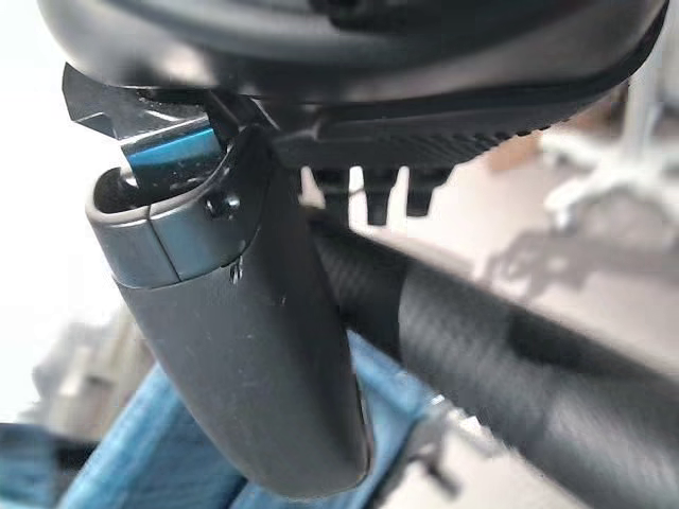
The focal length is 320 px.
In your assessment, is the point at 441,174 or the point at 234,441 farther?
the point at 441,174

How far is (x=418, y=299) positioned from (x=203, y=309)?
6.2 centimetres

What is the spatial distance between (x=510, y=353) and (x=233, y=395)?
8.0cm

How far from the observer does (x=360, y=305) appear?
0.098 metres

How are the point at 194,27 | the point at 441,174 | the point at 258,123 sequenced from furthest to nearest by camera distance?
the point at 441,174, the point at 258,123, the point at 194,27

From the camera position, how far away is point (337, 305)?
0.314 ft

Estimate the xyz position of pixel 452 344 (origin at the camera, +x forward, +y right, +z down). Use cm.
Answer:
(10.2, 3.6, 2.5)

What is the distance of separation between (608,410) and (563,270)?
81.1 cm

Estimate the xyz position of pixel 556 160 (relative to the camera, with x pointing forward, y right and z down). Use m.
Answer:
(0.873, 0.587, -0.281)

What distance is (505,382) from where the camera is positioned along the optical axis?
0.096m

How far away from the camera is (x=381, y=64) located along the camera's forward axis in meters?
0.049

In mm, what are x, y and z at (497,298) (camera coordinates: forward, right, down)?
(100, 49, 11)

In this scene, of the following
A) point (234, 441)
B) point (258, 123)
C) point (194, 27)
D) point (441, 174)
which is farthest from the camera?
point (441, 174)

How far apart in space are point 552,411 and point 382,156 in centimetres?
8.2

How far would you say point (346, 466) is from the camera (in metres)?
0.105

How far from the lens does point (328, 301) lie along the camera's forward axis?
88mm

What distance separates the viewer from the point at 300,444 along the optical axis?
9.1 cm

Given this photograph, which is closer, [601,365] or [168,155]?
[168,155]

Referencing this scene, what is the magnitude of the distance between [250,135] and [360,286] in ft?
0.176

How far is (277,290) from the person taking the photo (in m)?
0.069

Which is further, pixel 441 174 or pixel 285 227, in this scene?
pixel 441 174

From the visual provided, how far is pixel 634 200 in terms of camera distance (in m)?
0.743

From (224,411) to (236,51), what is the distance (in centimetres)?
7.7
